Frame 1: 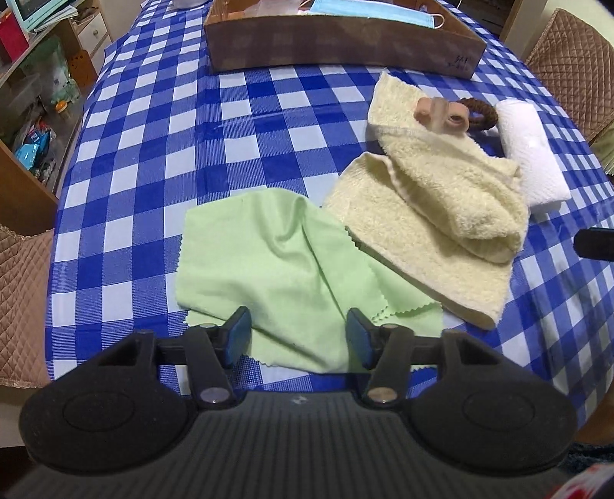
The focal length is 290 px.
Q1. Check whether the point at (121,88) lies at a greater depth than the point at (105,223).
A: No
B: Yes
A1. B

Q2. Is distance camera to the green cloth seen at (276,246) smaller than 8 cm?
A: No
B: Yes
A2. A

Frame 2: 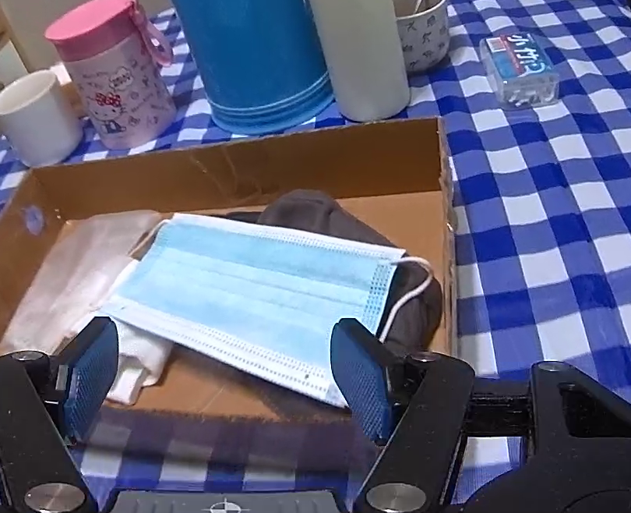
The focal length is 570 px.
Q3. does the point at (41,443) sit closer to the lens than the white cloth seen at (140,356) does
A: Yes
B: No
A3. A

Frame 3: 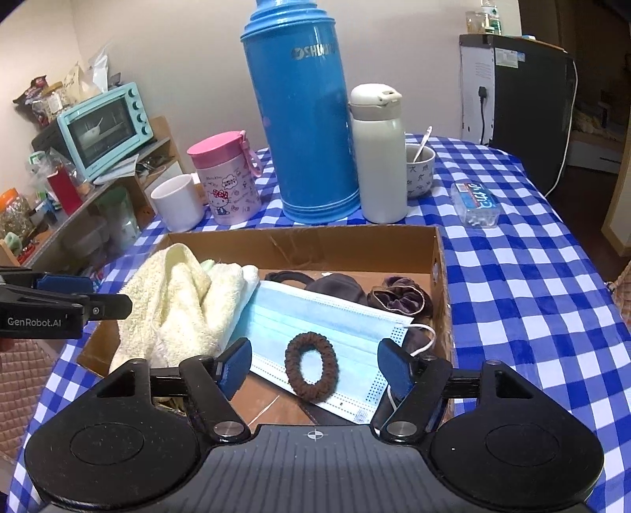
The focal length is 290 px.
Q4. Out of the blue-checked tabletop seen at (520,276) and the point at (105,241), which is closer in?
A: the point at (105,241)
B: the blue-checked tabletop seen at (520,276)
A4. B

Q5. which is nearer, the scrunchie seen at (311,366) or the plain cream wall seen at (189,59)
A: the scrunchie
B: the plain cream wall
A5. A

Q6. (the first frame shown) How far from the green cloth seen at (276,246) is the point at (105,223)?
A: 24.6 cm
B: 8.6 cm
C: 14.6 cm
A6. C

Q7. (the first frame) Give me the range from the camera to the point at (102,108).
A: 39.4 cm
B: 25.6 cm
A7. B

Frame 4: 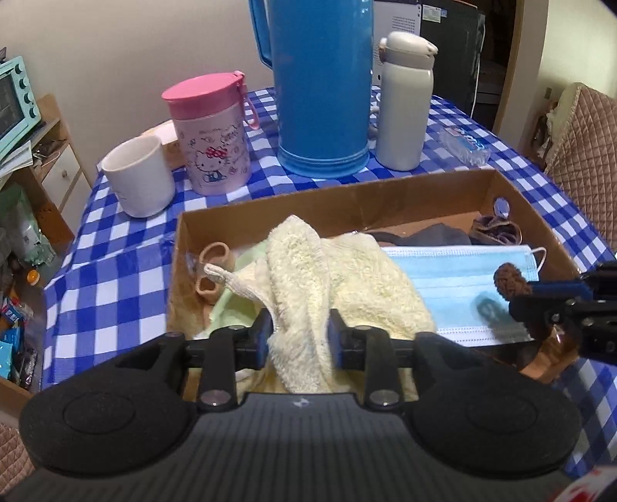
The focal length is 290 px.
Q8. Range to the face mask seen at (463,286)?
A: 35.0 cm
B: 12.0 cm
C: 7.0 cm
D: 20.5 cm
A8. D

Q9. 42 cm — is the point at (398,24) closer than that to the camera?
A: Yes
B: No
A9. B

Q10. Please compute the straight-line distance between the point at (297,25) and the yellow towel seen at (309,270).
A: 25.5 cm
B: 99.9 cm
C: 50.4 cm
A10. A

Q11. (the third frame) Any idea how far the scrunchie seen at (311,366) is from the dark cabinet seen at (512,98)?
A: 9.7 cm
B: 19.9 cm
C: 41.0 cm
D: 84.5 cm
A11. D

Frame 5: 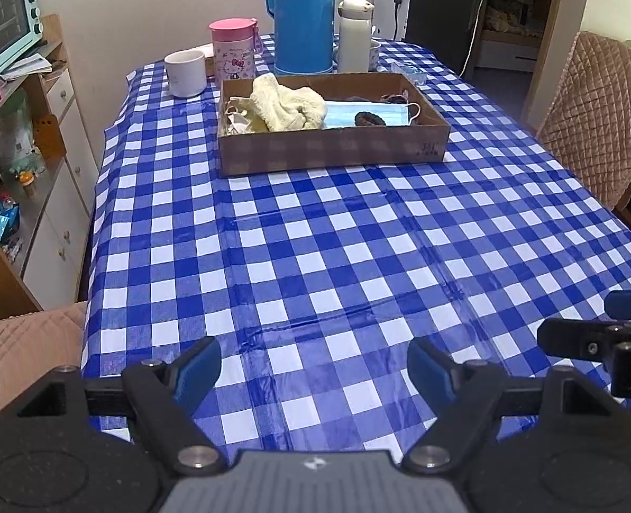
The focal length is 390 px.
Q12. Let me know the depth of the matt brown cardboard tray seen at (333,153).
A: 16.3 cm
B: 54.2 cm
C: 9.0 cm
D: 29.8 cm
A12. B

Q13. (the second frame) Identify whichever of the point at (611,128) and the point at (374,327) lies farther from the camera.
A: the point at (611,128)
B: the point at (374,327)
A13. A

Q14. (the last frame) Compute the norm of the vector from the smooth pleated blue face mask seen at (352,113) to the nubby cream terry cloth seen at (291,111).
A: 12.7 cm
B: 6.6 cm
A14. A

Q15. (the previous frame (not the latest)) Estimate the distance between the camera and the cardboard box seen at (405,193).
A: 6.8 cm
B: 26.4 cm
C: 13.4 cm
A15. B

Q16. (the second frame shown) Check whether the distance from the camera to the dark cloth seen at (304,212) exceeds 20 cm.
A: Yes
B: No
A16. A

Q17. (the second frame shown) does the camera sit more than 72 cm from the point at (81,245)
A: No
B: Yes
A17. A

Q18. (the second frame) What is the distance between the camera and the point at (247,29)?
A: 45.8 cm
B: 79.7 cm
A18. A

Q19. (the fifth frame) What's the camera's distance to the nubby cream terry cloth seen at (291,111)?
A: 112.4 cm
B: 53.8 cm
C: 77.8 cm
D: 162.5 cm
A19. B

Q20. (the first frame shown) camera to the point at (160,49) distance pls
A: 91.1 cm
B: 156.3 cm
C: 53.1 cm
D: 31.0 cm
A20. D

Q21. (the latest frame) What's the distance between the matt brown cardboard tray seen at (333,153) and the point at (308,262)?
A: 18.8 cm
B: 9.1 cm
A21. A

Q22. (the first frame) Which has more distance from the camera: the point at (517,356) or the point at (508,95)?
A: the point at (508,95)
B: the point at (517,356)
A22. A

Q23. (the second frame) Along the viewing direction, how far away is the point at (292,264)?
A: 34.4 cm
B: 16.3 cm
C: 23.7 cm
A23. A

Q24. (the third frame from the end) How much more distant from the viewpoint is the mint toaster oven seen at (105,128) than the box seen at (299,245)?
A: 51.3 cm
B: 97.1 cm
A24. A

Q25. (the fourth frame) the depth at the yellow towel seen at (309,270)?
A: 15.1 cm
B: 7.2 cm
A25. A

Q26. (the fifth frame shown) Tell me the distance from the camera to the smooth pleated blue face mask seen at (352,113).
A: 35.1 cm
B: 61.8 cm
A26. B

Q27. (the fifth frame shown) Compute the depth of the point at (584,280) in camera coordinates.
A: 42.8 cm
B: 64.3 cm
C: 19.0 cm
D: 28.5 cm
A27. A

